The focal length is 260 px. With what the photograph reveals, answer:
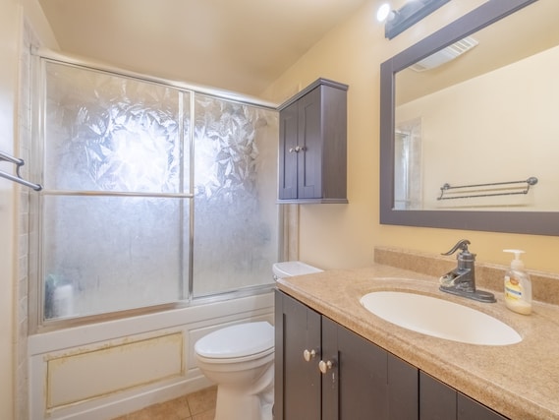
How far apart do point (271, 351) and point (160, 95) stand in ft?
5.45

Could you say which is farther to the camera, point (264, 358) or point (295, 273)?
point (295, 273)

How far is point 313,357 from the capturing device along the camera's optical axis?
30.7 inches

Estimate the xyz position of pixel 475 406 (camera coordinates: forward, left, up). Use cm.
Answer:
(40, -31, -31)

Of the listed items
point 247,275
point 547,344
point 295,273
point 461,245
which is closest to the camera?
point 547,344

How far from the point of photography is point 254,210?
201cm

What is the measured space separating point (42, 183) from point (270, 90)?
5.76ft

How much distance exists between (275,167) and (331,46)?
899mm

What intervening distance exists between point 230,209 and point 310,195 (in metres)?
0.71

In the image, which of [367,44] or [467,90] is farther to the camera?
[367,44]

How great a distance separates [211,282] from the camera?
185cm

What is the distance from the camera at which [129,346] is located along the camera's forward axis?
5.15 ft

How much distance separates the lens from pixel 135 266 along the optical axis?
65.0 inches

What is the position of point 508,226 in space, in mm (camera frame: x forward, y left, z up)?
(807, -736, -54)

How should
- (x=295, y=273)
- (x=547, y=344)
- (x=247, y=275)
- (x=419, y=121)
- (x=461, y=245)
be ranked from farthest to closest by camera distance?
(x=247, y=275)
(x=295, y=273)
(x=419, y=121)
(x=461, y=245)
(x=547, y=344)

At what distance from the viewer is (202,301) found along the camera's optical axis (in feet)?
5.84

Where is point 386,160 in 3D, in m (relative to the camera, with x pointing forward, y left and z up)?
(1.22, -0.51, 0.23)

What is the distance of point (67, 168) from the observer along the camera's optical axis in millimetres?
1485

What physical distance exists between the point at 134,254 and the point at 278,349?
1.14 m

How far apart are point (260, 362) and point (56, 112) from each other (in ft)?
5.60

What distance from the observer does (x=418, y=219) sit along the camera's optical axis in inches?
42.4

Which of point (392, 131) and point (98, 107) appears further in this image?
point (98, 107)

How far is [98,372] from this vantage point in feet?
4.94
